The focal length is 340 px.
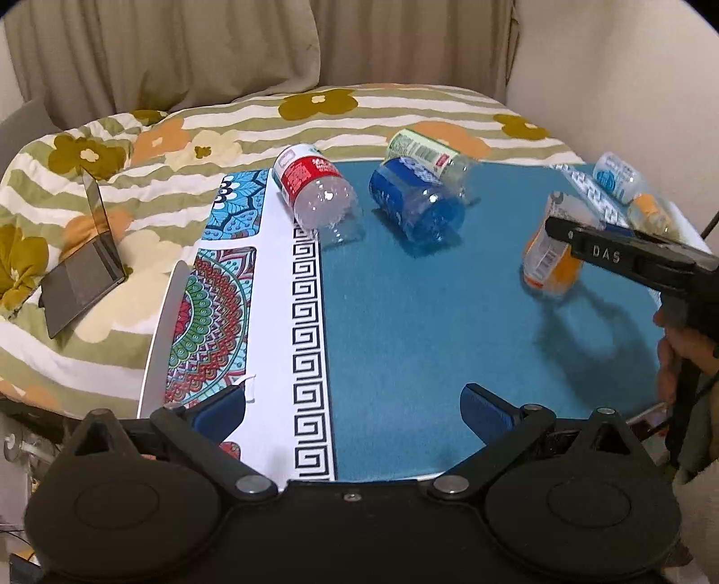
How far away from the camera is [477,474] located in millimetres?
63

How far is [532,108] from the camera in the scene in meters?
1.089

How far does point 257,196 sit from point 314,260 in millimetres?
139

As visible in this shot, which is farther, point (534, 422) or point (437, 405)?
point (437, 405)

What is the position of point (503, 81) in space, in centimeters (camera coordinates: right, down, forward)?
(69.9, -106.9, 116.7)

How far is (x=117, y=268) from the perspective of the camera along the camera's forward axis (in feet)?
1.846

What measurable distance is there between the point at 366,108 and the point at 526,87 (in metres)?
0.795

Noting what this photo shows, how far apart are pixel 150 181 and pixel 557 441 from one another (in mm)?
1007

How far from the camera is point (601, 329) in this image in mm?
264

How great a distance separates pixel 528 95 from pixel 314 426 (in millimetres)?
1544

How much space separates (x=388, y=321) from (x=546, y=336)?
144mm

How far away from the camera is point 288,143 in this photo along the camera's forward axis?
0.841m

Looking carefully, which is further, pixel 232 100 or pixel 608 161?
pixel 232 100

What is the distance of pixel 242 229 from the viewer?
1.136 feet

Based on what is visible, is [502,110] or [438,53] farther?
[438,53]

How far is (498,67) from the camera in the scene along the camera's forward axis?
3.684 ft

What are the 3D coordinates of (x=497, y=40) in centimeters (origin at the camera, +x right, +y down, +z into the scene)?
(65.7, -123.0, 103.8)

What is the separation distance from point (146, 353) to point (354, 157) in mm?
643

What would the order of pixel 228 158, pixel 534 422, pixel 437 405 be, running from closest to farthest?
pixel 534 422
pixel 437 405
pixel 228 158

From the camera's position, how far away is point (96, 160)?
791 mm

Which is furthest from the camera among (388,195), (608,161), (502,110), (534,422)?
(502,110)

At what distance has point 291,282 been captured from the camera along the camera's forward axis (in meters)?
0.300

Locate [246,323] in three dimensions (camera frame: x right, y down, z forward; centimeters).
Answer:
(-9.0, 1.0, 27.5)
